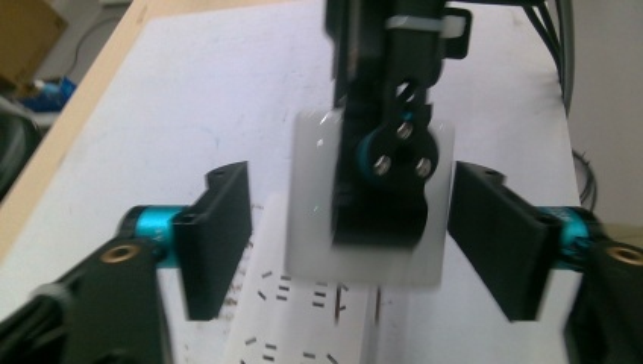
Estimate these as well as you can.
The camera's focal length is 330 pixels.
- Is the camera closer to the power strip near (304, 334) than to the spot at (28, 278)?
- yes
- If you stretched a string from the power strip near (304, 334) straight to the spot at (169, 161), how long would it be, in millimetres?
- 228 mm
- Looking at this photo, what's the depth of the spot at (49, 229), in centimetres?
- 33.3 cm
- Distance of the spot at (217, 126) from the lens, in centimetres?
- 34.0 cm
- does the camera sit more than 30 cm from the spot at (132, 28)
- yes
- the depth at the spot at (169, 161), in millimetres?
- 335 mm
